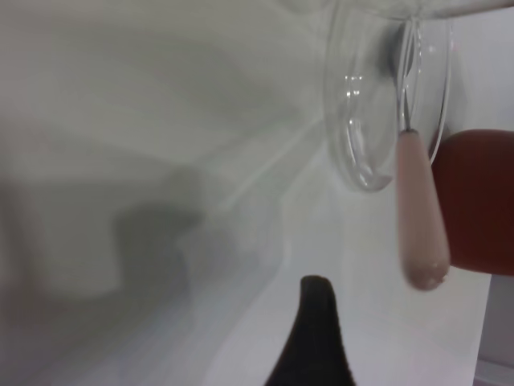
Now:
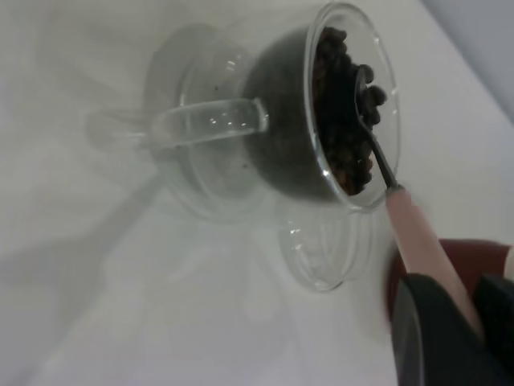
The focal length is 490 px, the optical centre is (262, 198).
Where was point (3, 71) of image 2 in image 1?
out of view
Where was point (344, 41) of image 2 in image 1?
out of view
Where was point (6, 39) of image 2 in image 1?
out of view
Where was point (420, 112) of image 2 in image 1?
out of view
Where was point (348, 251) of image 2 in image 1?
[396, 124]
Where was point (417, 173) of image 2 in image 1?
[463, 50]
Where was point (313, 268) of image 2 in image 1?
[361, 136]
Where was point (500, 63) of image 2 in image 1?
out of view
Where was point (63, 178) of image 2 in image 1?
out of view
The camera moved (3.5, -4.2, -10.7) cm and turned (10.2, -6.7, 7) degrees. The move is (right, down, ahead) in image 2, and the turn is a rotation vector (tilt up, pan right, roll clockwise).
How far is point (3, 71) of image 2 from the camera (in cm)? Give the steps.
Same point in image 1: out of view, so can't triangulate
Depth ≈ 17.6 cm
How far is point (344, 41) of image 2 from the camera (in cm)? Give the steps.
Same point in image 1: out of view, so can't triangulate
Depth ≈ 22.8 cm
